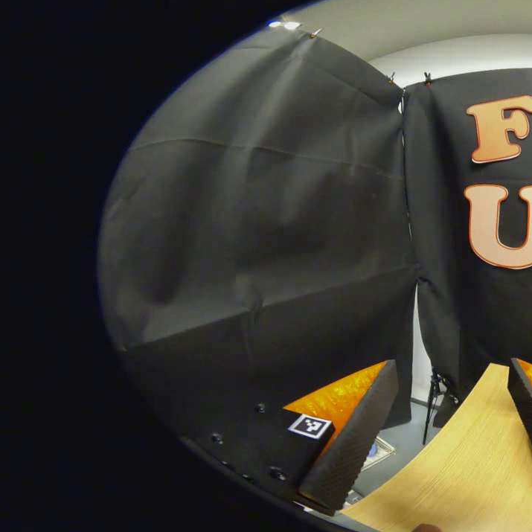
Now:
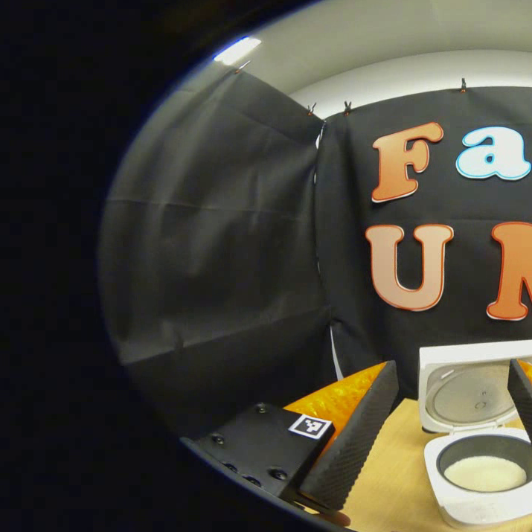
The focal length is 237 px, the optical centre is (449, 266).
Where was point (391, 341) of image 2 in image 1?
[481, 301]
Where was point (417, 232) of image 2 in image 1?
[523, 192]
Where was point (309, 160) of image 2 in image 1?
[396, 123]
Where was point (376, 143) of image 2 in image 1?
[470, 109]
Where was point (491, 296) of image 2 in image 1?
out of view
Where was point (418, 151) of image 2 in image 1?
[517, 119]
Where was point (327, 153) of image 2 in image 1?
[412, 118]
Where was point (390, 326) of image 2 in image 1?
[480, 287]
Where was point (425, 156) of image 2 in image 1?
[525, 125]
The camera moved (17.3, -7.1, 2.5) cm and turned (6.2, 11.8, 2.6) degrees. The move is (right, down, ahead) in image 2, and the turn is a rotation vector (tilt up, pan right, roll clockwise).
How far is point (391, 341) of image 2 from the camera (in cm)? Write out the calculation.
Same point in image 1: (481, 301)
Lens distortion: too large to triangulate
Depth by eye ≈ 79.3 cm
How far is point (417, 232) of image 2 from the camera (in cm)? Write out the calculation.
Same point in image 1: (523, 192)
Lens distortion: too large to triangulate
Depth by eye ≈ 73.2 cm
